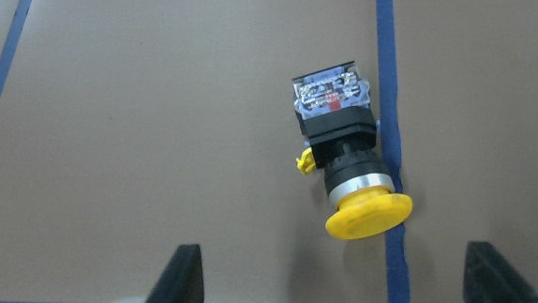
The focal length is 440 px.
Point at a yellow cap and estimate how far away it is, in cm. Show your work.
Pixel: (371, 210)
Endpoints: (325, 226), (409, 198)
Apparent size = sqrt((409 - 325)**2 + (226 - 198)**2) = 89 px
True size ~ 3.7 cm
Depth = focal length * true size / apparent size = 440 * 3.7 / 89 = 18.3 cm
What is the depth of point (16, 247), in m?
0.228
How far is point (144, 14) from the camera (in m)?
0.279
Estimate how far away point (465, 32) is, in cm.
24.1
